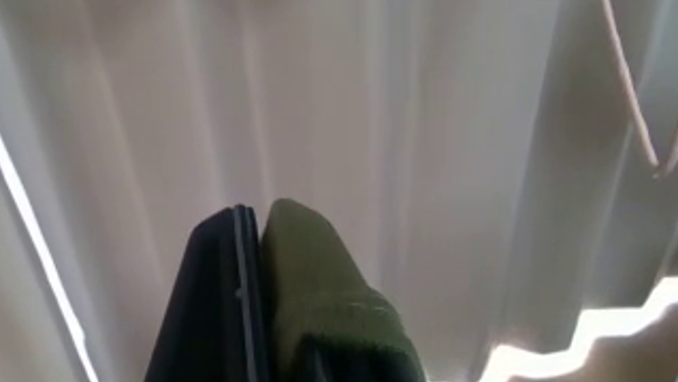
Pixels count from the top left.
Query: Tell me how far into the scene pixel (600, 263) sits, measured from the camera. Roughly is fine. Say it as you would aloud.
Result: One thousand two hundred eighteen millimetres
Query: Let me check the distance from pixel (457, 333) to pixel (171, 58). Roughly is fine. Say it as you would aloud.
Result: Six hundred eighty-nine millimetres
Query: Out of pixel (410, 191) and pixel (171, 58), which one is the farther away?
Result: Pixel (410, 191)
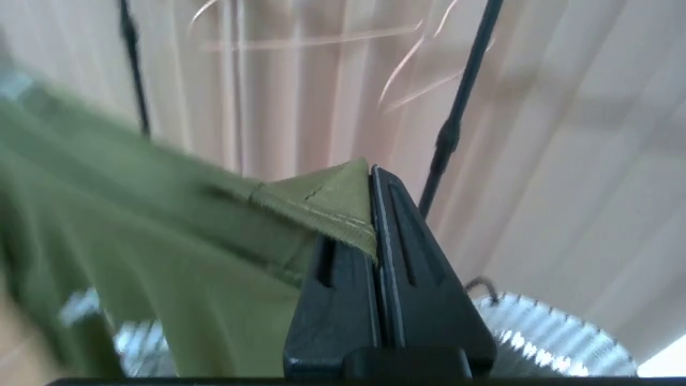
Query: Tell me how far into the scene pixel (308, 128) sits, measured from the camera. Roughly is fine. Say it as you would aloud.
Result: One thousand twenty-five millimetres
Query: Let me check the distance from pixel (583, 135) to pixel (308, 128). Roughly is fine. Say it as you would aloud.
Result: Seven hundred ten millimetres
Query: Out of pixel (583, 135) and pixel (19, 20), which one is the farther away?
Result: Pixel (19, 20)
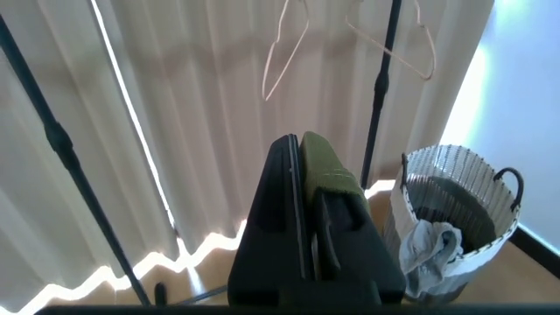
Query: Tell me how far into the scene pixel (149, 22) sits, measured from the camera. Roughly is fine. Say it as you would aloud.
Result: Seven hundred forty-five millimetres
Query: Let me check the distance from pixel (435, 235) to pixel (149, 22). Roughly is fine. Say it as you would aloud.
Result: Nine hundred forty-two millimetres
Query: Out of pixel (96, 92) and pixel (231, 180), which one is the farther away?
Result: Pixel (231, 180)
